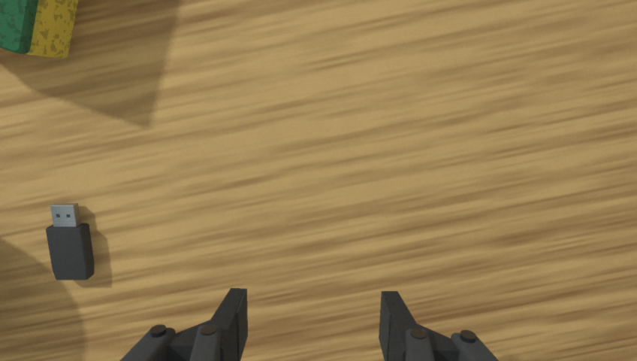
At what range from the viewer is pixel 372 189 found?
0.685 ft

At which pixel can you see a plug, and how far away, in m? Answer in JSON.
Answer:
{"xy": [70, 244], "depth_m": 0.203}

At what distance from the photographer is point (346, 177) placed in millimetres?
207

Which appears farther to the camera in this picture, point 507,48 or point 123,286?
point 123,286

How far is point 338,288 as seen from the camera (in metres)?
0.222

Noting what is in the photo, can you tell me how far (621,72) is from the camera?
0.197 metres

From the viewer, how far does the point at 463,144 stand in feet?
0.669

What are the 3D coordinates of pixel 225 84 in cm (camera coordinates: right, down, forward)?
(-4.7, -4.8, 19.4)

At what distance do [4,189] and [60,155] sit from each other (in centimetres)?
3.7

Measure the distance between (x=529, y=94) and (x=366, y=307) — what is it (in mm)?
146

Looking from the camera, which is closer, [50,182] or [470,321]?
[50,182]

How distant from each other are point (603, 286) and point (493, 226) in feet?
0.260

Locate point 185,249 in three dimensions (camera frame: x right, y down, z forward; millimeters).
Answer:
(-74, 38, 215)

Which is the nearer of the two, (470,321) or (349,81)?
(349,81)

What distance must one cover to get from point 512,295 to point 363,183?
0.113 meters

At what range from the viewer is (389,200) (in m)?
0.210

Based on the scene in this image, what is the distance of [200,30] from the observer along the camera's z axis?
0.616 feet

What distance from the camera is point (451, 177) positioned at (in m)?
0.208
